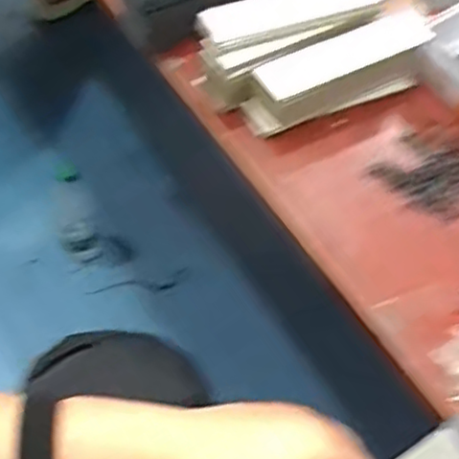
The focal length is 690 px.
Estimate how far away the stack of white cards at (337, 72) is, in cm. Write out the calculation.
Opposite edges: (243, 112), (433, 35)
Real span ≈ 14.0 cm
Apparent span = √((433 − 243)² + (112 − 35)²) = 205 px
Depth = focal length × real span / apparent span = 690 × 14.0 / 205 = 47.1 cm
